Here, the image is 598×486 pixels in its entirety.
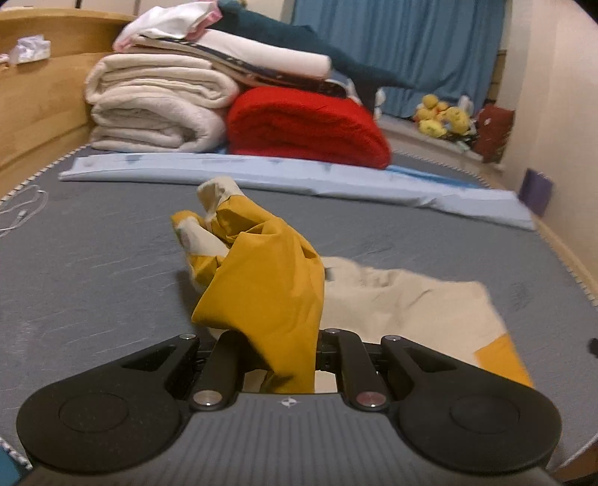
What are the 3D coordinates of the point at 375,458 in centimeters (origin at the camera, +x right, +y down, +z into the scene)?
(1.6, 4.1, 4.1)

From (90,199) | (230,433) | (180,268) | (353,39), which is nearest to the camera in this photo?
(230,433)

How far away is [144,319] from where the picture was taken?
0.351 meters

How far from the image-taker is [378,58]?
65.14 inches

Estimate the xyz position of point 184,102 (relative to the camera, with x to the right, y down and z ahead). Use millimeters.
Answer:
(-361, -488, 790)

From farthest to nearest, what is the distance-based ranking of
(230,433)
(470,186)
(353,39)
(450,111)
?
(353,39) → (450,111) → (470,186) → (230,433)

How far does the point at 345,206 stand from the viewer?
75.4cm

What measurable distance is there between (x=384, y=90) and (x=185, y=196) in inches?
71.97

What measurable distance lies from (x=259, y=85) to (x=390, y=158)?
54.5 centimetres

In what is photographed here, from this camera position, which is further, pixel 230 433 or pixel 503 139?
pixel 503 139

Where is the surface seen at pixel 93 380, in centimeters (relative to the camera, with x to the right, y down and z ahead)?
(-5.5, 3.6, 5.6)

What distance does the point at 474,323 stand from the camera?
0.347m

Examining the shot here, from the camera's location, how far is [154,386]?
0.060 meters

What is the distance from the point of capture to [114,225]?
1.692 feet

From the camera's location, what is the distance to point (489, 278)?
57.2 centimetres

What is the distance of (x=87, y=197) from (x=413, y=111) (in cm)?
212.6

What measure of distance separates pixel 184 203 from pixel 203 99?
0.447 m

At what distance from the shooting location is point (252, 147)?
35.29 inches

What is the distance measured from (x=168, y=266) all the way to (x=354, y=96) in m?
0.974

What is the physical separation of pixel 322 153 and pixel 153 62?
71.0 centimetres

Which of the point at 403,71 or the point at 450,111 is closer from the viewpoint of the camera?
the point at 450,111

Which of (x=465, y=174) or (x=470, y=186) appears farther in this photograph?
(x=465, y=174)

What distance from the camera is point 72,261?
40.4cm
